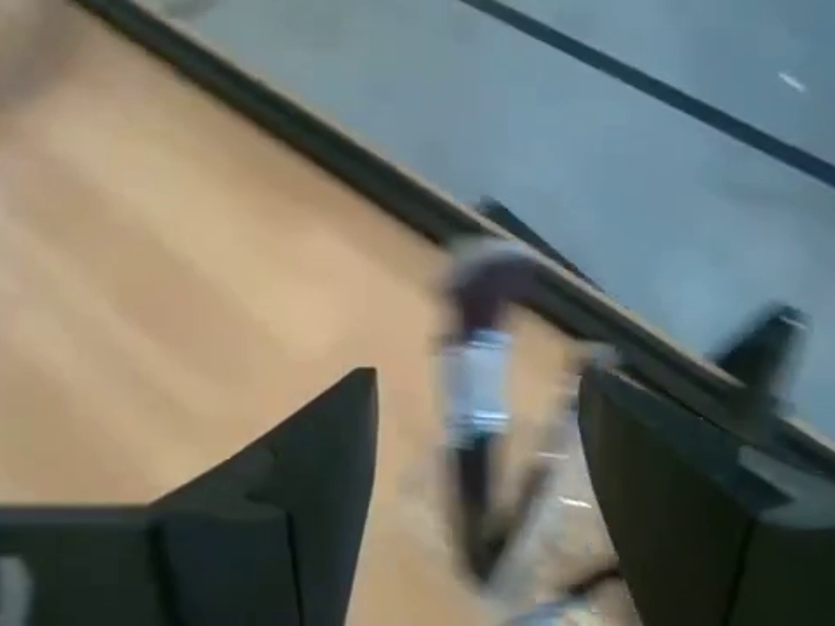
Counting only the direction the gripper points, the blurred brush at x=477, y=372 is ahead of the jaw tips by 3.1 inches.
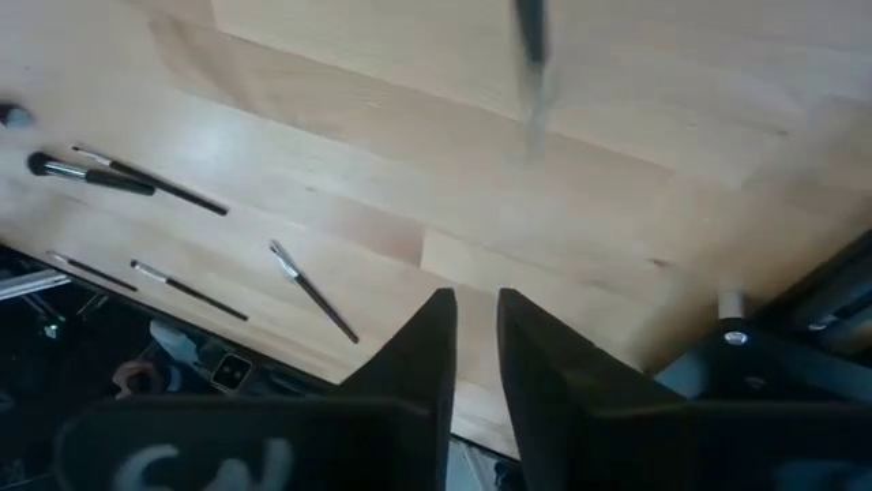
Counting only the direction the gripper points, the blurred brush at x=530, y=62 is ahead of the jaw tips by 3.9 inches.
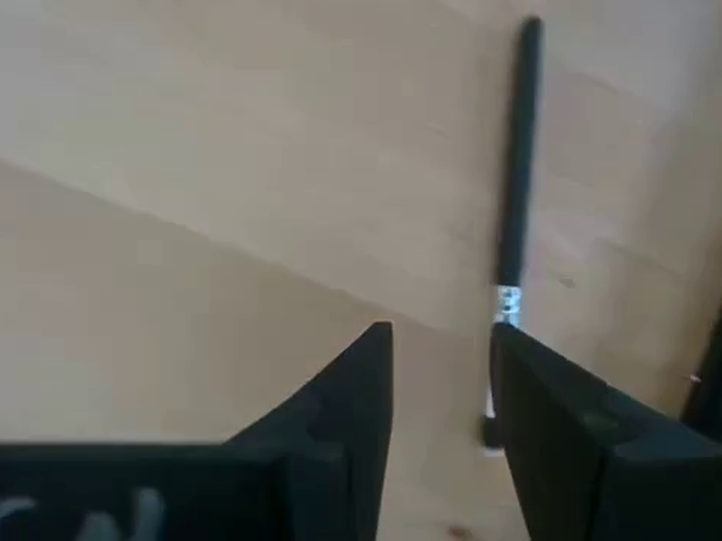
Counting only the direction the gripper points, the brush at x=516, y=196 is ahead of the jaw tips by 2.3 inches.
